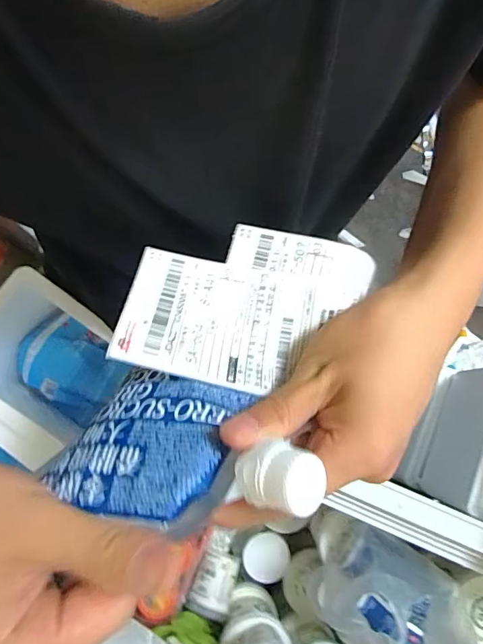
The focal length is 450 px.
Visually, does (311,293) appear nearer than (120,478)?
No

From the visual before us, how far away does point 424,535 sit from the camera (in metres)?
0.619

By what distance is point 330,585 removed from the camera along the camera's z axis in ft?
2.501

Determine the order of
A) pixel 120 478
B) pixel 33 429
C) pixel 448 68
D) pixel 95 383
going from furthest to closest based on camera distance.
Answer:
1. pixel 95 383
2. pixel 33 429
3. pixel 448 68
4. pixel 120 478

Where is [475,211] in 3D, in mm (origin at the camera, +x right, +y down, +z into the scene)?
(122, -57, 234)

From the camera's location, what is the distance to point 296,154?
21.7 cm

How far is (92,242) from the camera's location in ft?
0.992

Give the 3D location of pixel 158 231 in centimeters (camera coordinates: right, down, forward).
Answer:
(-5.0, -5.5, 27.0)

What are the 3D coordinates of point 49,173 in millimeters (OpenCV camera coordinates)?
(-103, -79, 236)

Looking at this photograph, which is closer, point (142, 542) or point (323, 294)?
point (142, 542)

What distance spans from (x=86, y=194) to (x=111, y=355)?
0.292 feet

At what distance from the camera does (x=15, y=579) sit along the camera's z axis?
0.538 ft

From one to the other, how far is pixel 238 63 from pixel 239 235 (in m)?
0.114

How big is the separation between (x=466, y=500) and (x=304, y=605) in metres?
0.428

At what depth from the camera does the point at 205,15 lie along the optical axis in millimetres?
146

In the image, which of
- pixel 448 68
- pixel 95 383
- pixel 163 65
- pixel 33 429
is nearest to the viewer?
pixel 163 65

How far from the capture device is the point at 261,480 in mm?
180

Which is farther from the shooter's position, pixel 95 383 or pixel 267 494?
pixel 95 383

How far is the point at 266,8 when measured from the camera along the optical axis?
150 millimetres

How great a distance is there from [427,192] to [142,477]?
0.798ft

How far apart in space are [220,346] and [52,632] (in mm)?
137

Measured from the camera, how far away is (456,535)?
604mm

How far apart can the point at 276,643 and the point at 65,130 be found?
0.812 m
